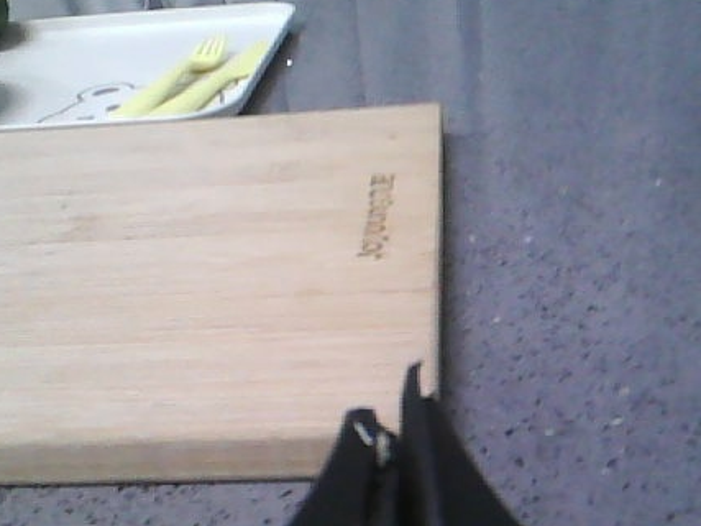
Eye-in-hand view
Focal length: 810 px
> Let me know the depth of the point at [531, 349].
254 millimeters
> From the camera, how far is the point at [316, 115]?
413 millimeters
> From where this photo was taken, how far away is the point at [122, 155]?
392 millimeters
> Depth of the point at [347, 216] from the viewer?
310 millimeters
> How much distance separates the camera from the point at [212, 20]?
671 millimeters
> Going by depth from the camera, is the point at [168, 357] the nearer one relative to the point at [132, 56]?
yep
